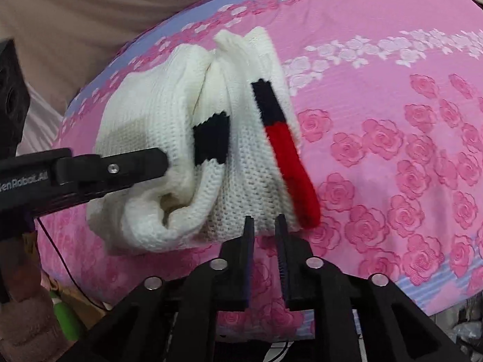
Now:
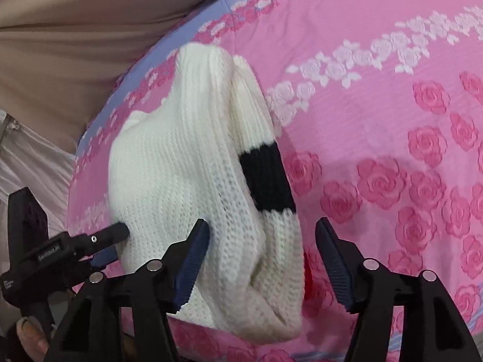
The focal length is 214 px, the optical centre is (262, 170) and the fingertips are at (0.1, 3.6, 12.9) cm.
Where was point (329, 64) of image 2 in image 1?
[342, 50]
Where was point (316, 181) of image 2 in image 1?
[327, 132]
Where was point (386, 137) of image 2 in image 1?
[387, 107]
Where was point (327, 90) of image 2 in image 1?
[339, 67]
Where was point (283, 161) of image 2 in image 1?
[296, 115]
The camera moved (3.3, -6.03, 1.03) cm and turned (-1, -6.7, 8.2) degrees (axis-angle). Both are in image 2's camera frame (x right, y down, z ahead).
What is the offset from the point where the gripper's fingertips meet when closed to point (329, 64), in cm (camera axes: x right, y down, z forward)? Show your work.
Same point in image 1: (342, 50)
Lens distortion: too large to triangulate
Depth: about 21.2 cm
Right of the camera: about 7.5 cm
Down from the camera: about -11.9 cm
From the fingertips = (right, down, depth) - fingertips = (7.5, -11.9, 21.2) - (0.1, 3.6, 12.9) = (7.4, -15.5, 8.3) cm
Would closing now pinch that exact spot? no
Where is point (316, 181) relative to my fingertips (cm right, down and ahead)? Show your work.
Same point in image 1: (327, 132)
Lens distortion: small
Without the rotation = (327, 132) rotated by (1, 6.7, -8.2) degrees = (349, 115)
Parallax in y = 115 - 181 = -66 px
Pixels from centre = 115 - 170 = -55 px
Depth = (focal length * move down - pixels from centre * move ahead) / parallax = (214 * (-6.03) - (-55) * 1.03) / (-66) = (-1290.42 - (-56.65)) / (-66) = -1233.77 / (-66) = 18.7 cm
Right of the camera = (x - centre x) * depth / focal length = (316 - 262) * 18.7 / 214 = 4.7 cm
Down from the camera = (y - centre y) * depth / focal length = (181 - 170) * 18.7 / 214 = 1.0 cm
From the fingertips = (right, down, depth) - fingertips = (4.7, 1.0, 18.7) - (0.1, 3.6, 12.9) = (4.6, -2.6, 5.8) cm
Would closing now pinch that exact spot? no
